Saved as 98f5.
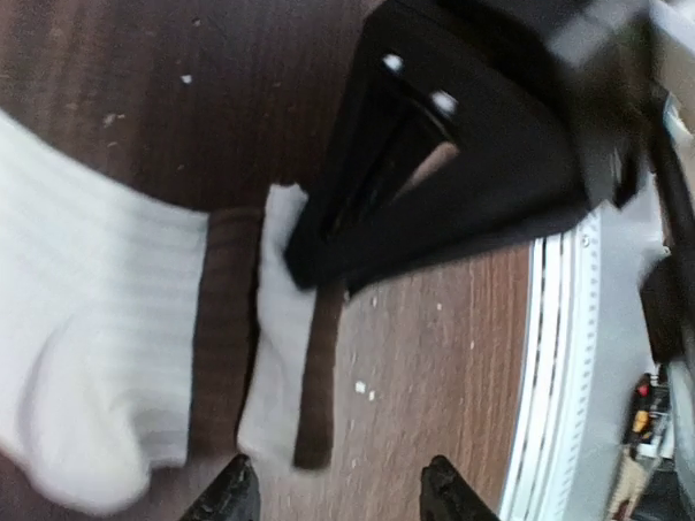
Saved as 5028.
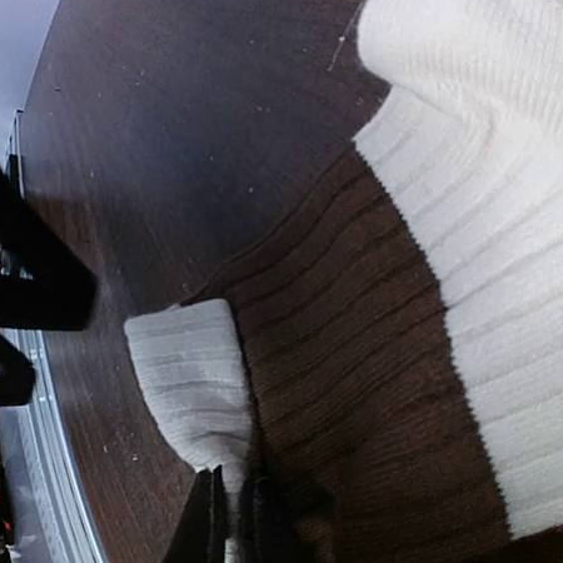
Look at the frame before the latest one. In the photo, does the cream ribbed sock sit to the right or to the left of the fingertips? left
